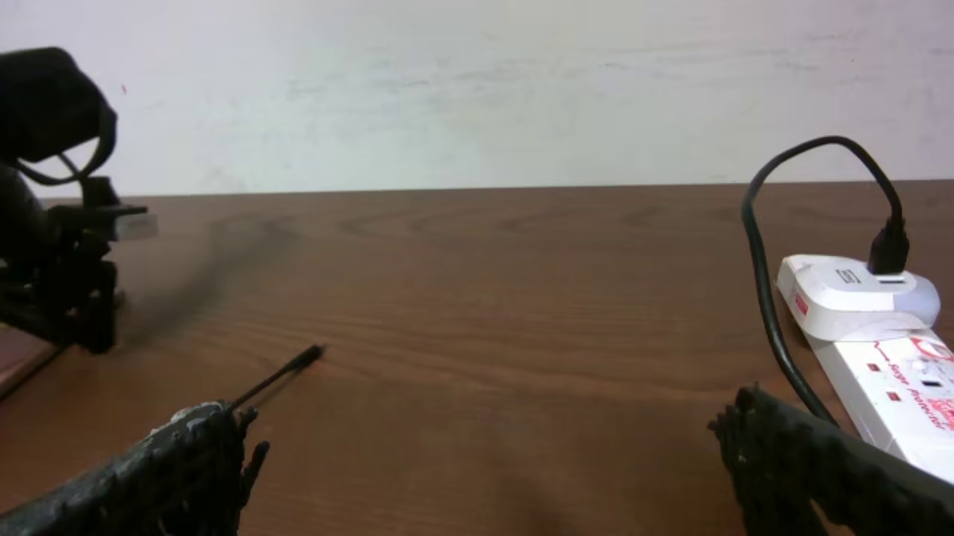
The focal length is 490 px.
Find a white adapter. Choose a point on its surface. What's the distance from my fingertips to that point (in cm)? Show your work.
Where the fingertips would meet: pixel (471, 443), depth ≈ 9.5 cm
White adapter: pixel (862, 313), depth ≈ 29.0 cm
Ahead = object depth - fingertip depth = 29.0 - 9.5 = 19.5 cm
Right of the fingertips ≈ 23.6 cm
Down from the fingertips ≈ -0.6 cm
Total distance = sqrt(ahead^2 + right^2 + down^2) = sqrt(19.5^2 + 23.6^2 + (-0.6)^2) = 30.6 cm
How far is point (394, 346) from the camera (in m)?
0.382
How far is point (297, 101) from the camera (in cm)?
62.0
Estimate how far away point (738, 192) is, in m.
0.522
